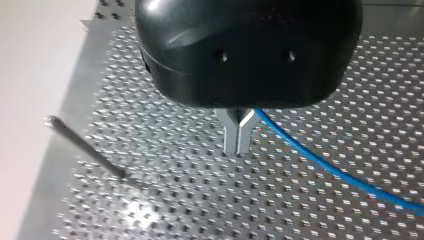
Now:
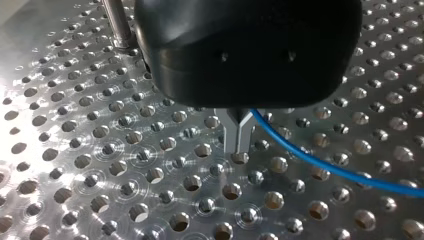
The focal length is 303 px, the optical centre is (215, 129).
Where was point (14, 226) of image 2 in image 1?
out of view
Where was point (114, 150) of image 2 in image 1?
out of view
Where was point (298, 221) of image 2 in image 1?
out of view
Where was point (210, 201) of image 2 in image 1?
out of view
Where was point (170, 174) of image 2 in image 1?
out of view
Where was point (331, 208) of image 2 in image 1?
out of view
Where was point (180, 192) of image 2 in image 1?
out of view
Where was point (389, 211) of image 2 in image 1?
out of view
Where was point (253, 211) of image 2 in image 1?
out of view
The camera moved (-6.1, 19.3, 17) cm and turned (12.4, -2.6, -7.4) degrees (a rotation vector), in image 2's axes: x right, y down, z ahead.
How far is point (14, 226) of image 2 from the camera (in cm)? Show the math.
In image 1: out of view, so can't triangulate
Depth by eye ≈ 14.1 cm
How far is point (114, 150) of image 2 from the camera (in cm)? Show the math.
In image 1: out of view, so can't triangulate
Depth by eye ≈ 16.6 cm
